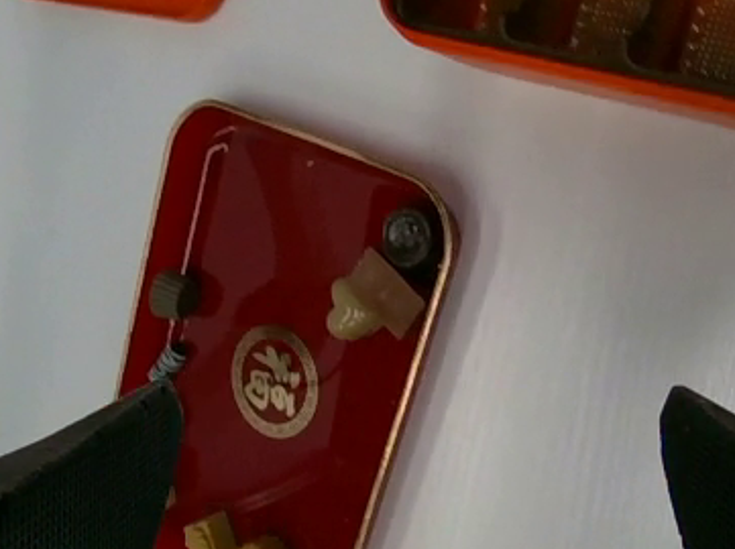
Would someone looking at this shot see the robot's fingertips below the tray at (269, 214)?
yes
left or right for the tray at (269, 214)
left
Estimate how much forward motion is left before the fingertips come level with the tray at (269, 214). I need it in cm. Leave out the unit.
20
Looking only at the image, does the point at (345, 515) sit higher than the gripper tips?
no
